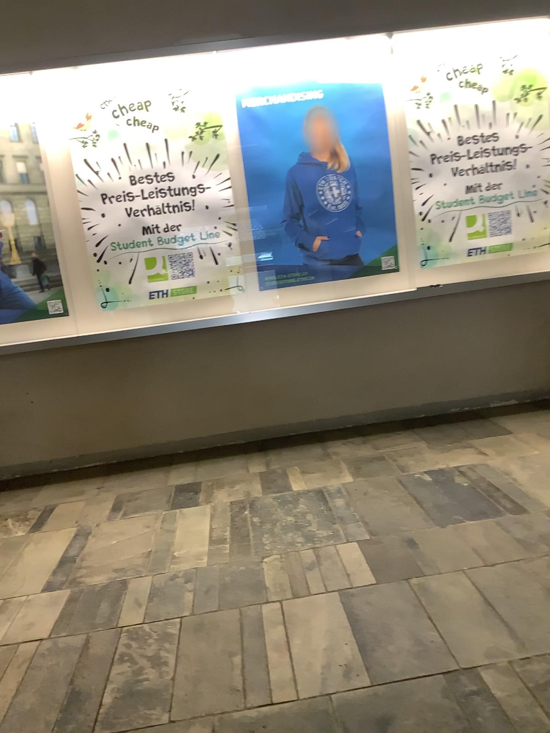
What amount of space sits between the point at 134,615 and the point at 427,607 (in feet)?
2.93

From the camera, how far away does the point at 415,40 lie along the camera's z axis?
11.0 ft

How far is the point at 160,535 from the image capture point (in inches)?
98.0

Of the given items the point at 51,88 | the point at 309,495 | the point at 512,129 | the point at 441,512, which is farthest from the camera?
the point at 512,129

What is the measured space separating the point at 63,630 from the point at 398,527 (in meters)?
1.21

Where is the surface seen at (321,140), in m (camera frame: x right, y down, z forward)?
(0.27, -1.23, 3.44)

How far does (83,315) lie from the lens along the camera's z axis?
136 inches

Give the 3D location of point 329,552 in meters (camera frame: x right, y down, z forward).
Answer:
(0.20, 0.69, 2.17)

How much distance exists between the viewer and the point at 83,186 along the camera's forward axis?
3.36m

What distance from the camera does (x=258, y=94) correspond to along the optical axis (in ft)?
11.0

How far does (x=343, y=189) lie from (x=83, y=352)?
1769 millimetres

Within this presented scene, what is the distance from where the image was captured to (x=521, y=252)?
11.9 feet

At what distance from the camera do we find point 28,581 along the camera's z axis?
223 cm

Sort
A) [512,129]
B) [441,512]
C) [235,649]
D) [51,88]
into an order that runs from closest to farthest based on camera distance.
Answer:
[235,649], [441,512], [51,88], [512,129]

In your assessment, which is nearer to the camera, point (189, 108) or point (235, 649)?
point (235, 649)

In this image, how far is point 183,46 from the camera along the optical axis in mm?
3230

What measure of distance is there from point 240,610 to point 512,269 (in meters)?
2.60

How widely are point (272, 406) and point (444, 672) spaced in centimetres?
229

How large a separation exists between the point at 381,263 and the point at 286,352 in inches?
29.9

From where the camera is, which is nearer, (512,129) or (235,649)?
(235,649)

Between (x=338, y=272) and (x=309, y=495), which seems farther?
(x=338, y=272)

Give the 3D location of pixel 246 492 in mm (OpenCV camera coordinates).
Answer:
(-128, 629, 2863)

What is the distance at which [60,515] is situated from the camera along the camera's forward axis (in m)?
2.84
